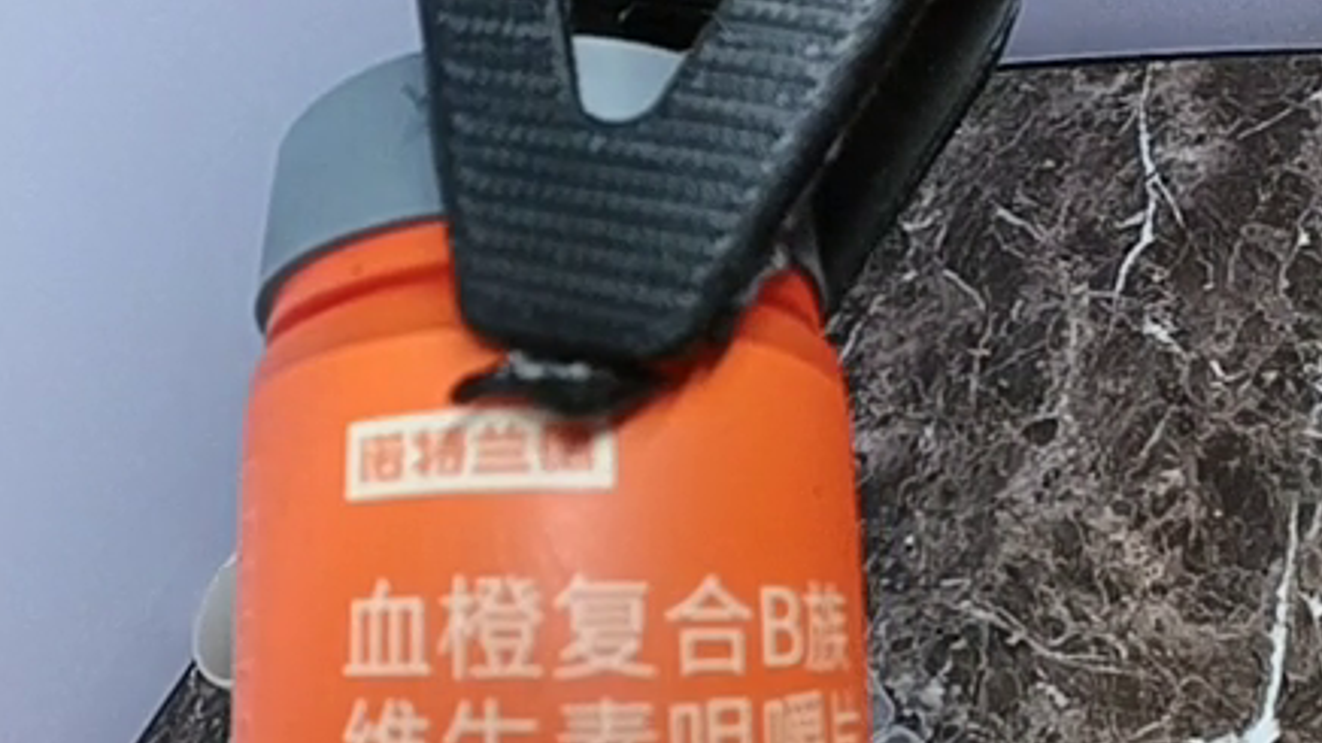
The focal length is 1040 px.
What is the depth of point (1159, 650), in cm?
33.5
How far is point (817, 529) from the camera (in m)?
0.076
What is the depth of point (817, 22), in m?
0.068
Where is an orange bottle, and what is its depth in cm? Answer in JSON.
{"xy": [553, 689], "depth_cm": 6.7}
